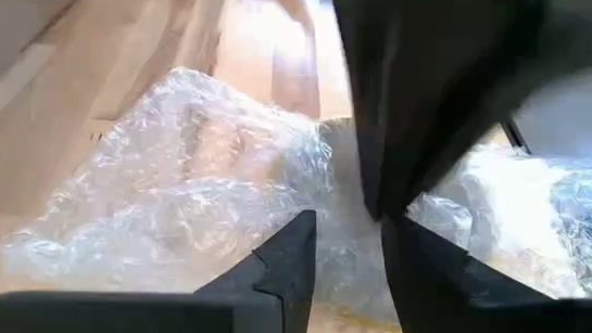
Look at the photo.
Estimate how far from the lens point column 181, row 27 is. In centimetres, please. Just the number. -> 36.0
depth from camera for point column 128, row 215
In centimetres, please. Just the number. -> 21.1
When you look at this photo, can you tell me which of the two, point column 218, row 68 or point column 72, row 309, is positioned farther away from the camera that took it? -> point column 218, row 68
What distance is there between point column 72, row 309 and point column 181, row 27 (centimetres)? Just the number. -> 36.9
In this photo, does point column 428, row 265 lie less than 9 cm from the point the shot was taken from? -> Yes.
How far off is point column 405, row 251 from whoever took this picture (centimetres)? Just the number. -> 8.1
Is point column 417, row 48 more than 6 cm from where the picture was taken? -> Yes.
